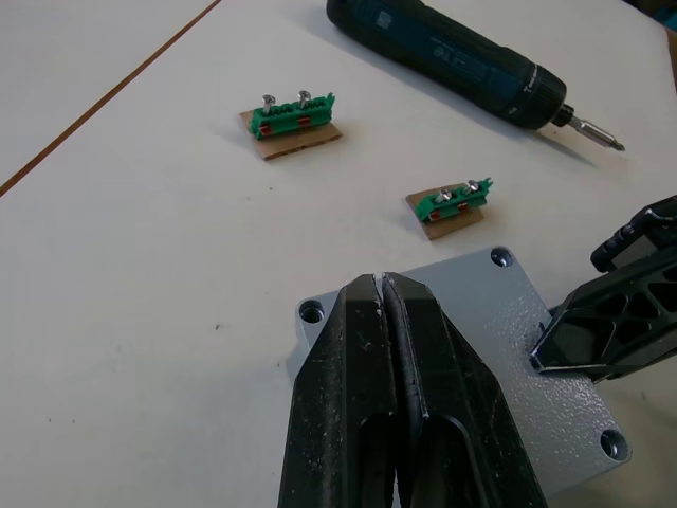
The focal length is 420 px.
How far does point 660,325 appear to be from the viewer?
124 millimetres

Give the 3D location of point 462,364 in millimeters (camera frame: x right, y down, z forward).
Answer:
(20, 18, 67)

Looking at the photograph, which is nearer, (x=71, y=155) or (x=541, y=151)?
(x=71, y=155)

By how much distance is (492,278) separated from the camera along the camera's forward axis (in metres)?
0.133

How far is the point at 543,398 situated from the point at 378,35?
0.795 ft

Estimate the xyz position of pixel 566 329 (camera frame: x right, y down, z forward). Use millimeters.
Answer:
(66, 22, 119)

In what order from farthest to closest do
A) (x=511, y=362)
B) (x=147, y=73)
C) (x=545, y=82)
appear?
(x=545, y=82)
(x=147, y=73)
(x=511, y=362)

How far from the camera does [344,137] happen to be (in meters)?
0.239

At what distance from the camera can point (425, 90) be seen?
0.284m

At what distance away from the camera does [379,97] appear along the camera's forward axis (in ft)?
0.867

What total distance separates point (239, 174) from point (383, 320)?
0.150 metres

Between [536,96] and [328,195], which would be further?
[536,96]

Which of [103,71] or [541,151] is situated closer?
[103,71]

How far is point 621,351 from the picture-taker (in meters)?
0.124

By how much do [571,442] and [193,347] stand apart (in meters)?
0.127

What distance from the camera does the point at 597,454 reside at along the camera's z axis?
4.26 inches

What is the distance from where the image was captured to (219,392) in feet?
0.500

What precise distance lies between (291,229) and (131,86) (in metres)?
0.109

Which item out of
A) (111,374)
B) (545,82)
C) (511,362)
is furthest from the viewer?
(545,82)

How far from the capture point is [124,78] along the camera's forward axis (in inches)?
8.09

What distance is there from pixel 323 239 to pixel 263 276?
0.119ft

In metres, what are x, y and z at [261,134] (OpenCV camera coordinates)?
(-0.039, -0.060, 0.209)

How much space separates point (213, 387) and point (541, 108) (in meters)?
0.268
